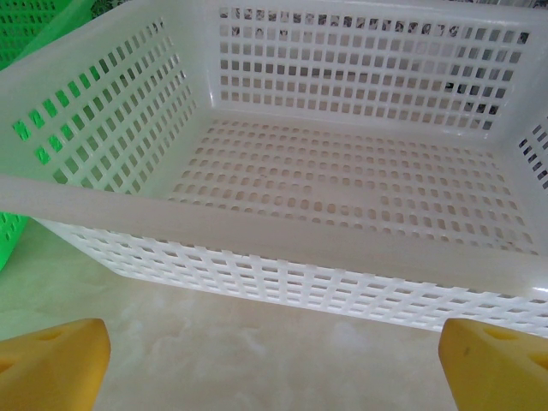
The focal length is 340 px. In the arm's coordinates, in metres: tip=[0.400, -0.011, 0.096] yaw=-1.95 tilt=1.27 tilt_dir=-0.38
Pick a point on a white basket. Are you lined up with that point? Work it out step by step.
White basket: at (300, 282)
Spot straight below the gripper: below the picture
Gap right in the picture: about 0.011 m
Gap up in the picture: about 0.035 m
Picture right, in the arm's axes = (cos(yaw), sin(yaw)) = (cos(-1.95), sin(-1.95)) = (-0.370, -0.929)
Picture up, in the arm's axes = (-sin(yaw), cos(yaw)) = (0.929, -0.370)
Move = gap right * picture right + gap up * picture up = 0.011 * (-0.370, -0.929) + 0.035 * (0.929, -0.370) = (0.028, -0.023) m
Goal = tip + move = (0.400, -0.011) + (0.028, -0.023) = (0.428, -0.034) m
Distance to move = sqrt(0.028^2 + (-0.023)^2) = 0.036 m
Lined up (within 0.02 m)? 0.036 >= 0.02, so no
